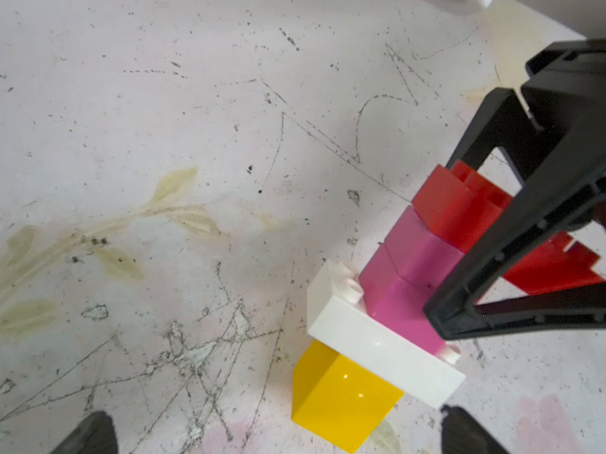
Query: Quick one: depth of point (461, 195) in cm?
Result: 14.4 centimeters
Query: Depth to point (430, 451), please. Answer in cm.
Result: 21.6 centimeters
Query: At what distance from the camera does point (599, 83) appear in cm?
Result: 12.5 centimeters
